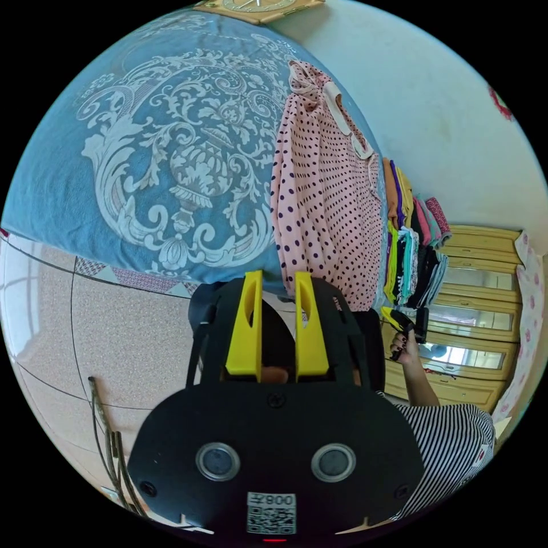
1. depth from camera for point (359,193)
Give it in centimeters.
~55.9 cm.
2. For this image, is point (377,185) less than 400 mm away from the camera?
No.
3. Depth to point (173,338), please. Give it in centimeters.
~82.7 cm.
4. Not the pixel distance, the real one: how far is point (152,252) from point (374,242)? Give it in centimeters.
~84.9 cm.
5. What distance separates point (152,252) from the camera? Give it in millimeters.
~173 mm.
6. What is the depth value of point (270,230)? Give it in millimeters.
~276 mm.
